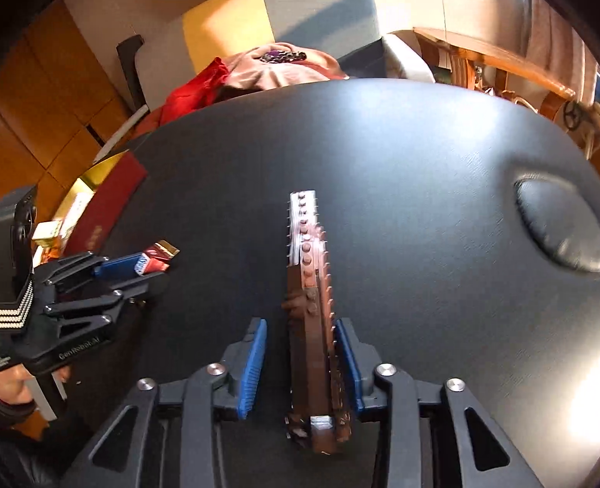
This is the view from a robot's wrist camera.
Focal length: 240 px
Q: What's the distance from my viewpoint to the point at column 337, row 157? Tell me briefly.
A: Approximately 20.7 centimetres.
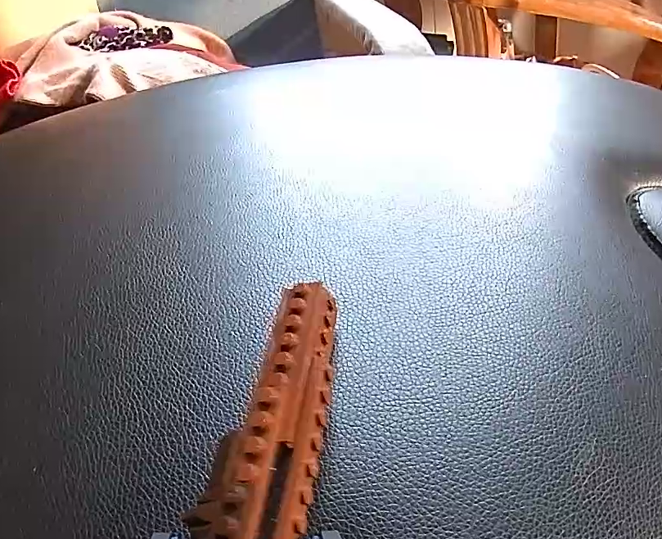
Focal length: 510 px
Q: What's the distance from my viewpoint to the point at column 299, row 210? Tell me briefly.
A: Approximately 23.7 centimetres.
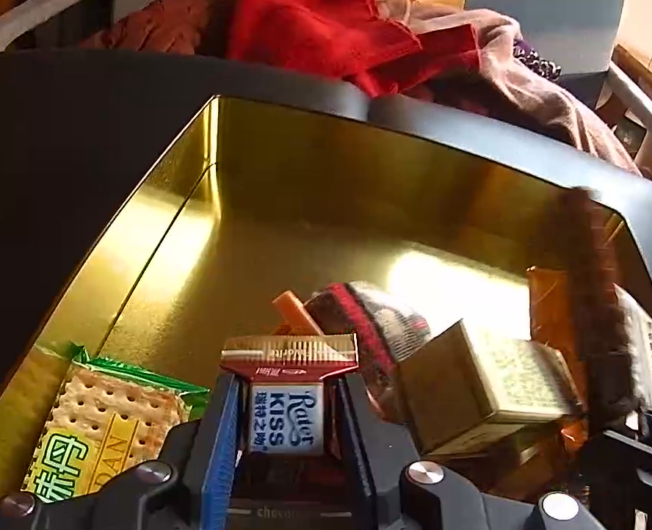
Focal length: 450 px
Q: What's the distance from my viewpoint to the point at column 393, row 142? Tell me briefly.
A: Approximately 25.2 centimetres.
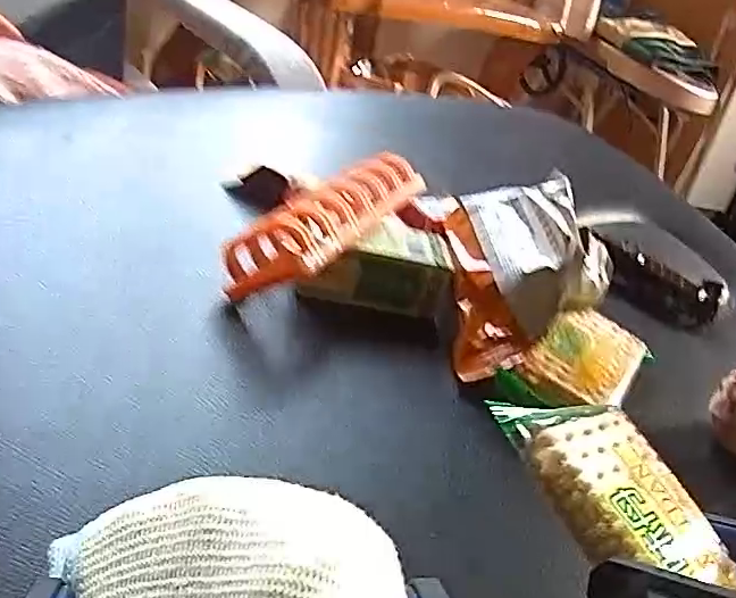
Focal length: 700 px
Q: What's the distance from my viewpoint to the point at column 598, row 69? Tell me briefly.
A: Approximately 163.0 centimetres.
